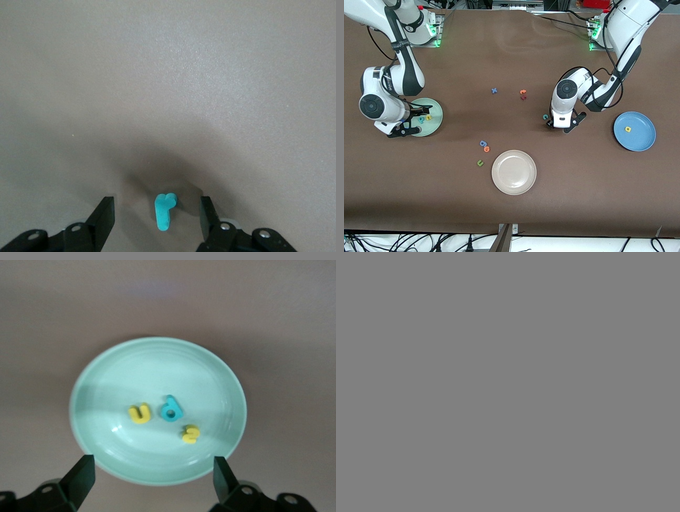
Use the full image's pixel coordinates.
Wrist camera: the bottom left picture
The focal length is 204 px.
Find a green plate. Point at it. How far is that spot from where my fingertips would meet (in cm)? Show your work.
Where the fingertips would meet: at (156, 460), depth: about 16.4 cm
Green plate: at (131, 370), depth: about 22.5 cm
Ahead = object depth - fingertip depth = 22.5 - 16.4 = 6.1 cm
Right of the fingertips: about -3.1 cm
Down from the fingertips: about -7.8 cm
Distance = sqrt(ahead^2 + right^2 + down^2) = sqrt(6.1^2 + (-3.1)^2 + (-7.8)^2) = 10.4 cm
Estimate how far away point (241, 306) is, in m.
0.208
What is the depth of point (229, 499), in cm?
9.9
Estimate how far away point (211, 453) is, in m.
0.269
